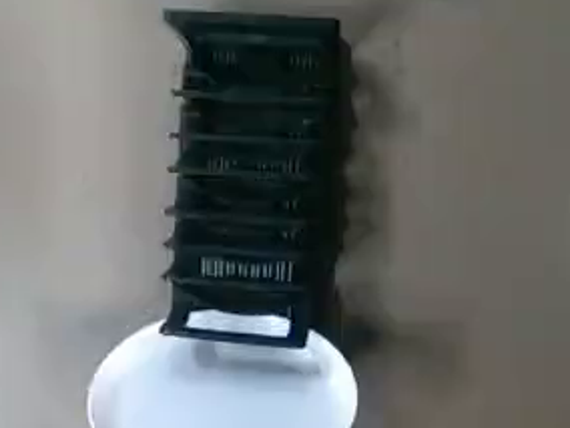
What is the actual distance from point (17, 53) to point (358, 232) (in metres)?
0.31

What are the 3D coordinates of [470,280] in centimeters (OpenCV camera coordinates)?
(14.5, 5.2, 60.5)

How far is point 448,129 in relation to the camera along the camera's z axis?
0.60 m

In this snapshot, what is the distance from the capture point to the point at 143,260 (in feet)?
2.07

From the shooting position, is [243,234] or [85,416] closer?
[243,234]

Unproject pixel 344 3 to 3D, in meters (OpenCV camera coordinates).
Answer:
(0.045, -0.159, 0.604)

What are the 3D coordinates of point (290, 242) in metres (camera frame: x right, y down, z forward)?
(0.004, 0.022, 0.585)

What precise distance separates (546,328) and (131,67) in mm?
385

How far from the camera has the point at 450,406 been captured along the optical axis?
61.2cm

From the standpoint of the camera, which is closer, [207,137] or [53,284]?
[207,137]

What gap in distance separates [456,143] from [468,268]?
9.7 cm

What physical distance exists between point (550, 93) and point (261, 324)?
279 millimetres

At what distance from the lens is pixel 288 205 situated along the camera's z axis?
23.02 inches

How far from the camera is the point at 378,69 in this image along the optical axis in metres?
0.60

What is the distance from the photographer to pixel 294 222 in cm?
57.5

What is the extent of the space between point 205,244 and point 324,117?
0.13m

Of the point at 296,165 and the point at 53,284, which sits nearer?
the point at 296,165

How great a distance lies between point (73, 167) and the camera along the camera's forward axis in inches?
24.87

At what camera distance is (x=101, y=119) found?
627 millimetres

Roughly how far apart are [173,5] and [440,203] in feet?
0.84

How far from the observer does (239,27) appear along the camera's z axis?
549mm
